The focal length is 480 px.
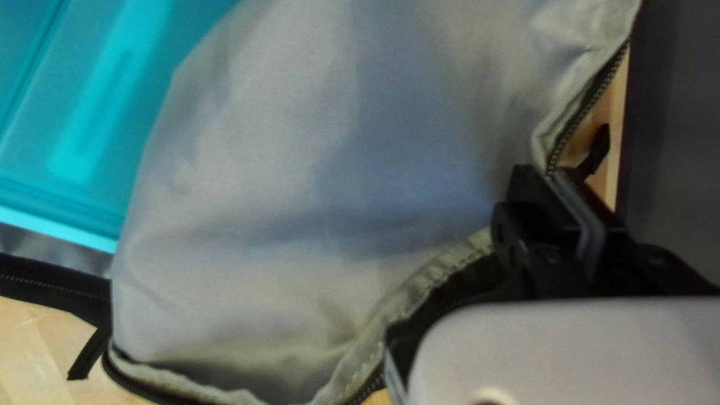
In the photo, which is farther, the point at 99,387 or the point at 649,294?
the point at 99,387

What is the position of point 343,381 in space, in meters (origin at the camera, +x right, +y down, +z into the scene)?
(-0.005, 0.060, 0.161)

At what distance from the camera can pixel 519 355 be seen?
72mm

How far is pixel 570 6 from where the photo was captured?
0.149 m

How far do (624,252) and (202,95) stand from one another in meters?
0.129

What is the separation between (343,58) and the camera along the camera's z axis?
14.4cm

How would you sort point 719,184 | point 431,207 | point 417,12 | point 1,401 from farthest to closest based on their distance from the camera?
point 719,184 → point 1,401 → point 431,207 → point 417,12

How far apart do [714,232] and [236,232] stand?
0.442m

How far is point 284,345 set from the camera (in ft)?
0.558

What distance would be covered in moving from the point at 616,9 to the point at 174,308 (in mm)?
171

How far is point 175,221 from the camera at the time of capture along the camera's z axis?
6.28 inches

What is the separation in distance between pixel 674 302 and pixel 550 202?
0.051 metres

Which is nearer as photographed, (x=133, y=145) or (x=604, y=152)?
(x=133, y=145)

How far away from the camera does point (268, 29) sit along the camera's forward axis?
14.2cm

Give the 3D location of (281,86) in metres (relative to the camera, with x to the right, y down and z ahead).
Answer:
(-0.024, -0.036, 0.148)

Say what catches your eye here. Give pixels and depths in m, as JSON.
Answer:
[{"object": "lunch box", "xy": [82, 76], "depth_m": 0.170}]

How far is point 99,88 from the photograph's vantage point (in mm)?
173

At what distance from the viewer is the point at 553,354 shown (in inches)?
2.84
